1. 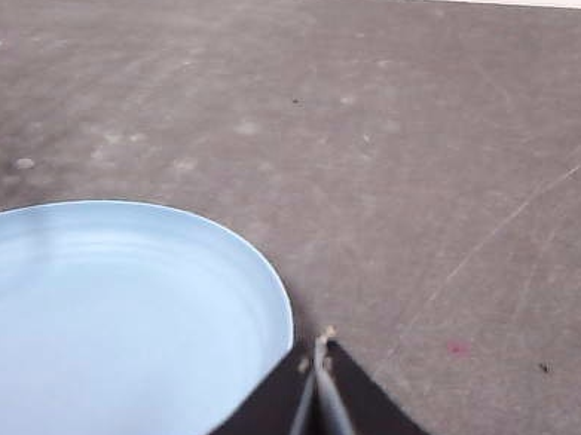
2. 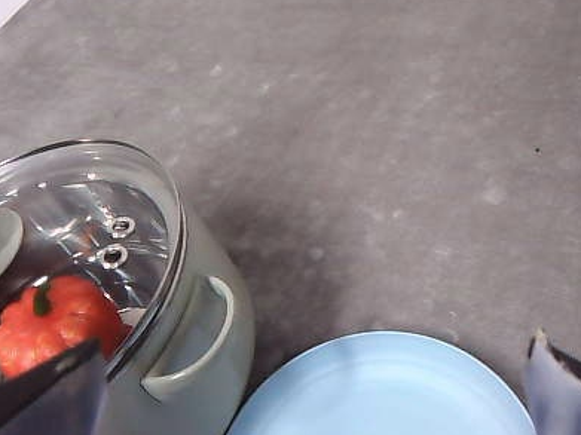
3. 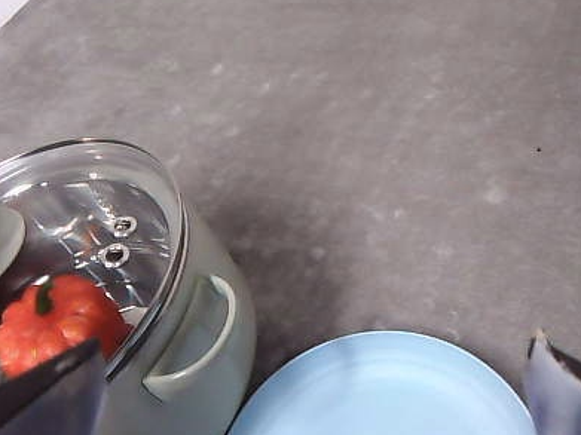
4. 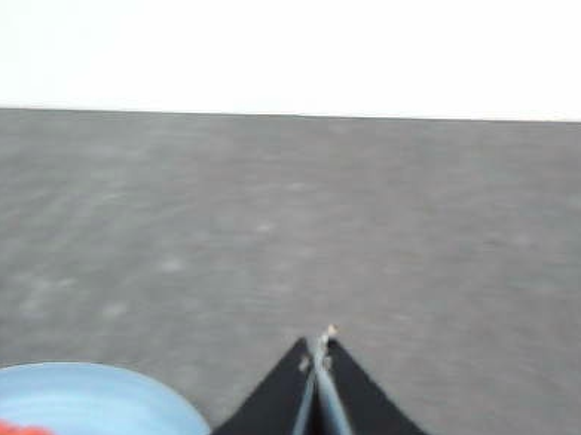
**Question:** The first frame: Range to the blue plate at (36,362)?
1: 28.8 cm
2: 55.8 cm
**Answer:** 1: 28.8 cm

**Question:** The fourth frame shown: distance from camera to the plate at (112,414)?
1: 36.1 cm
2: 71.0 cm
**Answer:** 1: 36.1 cm

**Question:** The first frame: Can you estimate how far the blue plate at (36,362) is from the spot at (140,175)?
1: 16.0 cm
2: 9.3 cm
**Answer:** 1: 16.0 cm

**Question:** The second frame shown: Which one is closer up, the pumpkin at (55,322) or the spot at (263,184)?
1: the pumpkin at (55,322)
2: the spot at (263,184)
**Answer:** 1: the pumpkin at (55,322)

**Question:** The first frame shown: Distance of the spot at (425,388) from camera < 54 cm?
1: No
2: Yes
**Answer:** 2: Yes

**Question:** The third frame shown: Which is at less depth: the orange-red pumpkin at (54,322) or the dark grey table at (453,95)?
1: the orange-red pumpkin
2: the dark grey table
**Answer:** 1: the orange-red pumpkin

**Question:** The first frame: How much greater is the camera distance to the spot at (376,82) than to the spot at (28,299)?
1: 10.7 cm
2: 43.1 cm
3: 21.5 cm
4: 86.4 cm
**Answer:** 3: 21.5 cm

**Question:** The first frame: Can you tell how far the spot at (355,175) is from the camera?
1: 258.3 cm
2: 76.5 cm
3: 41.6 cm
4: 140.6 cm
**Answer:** 3: 41.6 cm

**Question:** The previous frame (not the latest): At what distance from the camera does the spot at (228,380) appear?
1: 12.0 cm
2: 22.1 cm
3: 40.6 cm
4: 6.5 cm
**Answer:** 3: 40.6 cm

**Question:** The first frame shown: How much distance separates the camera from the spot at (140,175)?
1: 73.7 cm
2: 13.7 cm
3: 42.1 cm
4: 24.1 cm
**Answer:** 3: 42.1 cm

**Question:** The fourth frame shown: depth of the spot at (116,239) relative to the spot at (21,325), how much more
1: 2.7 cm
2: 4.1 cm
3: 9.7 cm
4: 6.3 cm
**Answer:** 3: 9.7 cm

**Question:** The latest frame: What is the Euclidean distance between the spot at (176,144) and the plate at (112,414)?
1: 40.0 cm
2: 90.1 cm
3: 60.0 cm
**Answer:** 1: 40.0 cm

